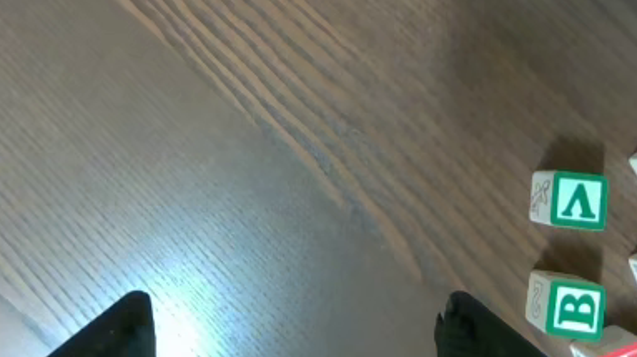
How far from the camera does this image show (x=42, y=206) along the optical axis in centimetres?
34.0

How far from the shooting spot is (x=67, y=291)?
1.118 feet

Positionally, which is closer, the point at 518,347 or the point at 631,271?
the point at 518,347

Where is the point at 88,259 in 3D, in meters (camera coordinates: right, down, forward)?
(-0.146, 0.051, 0.340)

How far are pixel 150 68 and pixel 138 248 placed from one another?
11.5 centimetres

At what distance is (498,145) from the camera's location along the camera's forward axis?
336 millimetres

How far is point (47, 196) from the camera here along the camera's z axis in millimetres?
340

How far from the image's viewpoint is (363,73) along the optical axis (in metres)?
0.337

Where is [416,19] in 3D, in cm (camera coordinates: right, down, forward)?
(6.1, -10.1, 33.6)

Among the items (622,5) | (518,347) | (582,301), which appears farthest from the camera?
(622,5)

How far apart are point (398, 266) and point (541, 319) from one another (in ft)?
0.272

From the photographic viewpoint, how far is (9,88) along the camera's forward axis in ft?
1.116

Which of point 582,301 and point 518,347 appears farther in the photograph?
point 582,301

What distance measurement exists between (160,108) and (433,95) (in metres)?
0.172

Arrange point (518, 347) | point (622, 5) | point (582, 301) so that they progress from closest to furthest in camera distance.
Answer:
1. point (518, 347)
2. point (582, 301)
3. point (622, 5)

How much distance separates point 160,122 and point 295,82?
90 millimetres

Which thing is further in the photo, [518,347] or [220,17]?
[220,17]

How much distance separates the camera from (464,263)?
33.7 cm

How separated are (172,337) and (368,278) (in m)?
0.127

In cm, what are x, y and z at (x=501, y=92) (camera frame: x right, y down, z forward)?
(11.2, -5.4, 33.6)

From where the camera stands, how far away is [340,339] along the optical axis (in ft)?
1.110

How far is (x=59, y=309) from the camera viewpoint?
341mm

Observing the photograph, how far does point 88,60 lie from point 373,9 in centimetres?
18.7
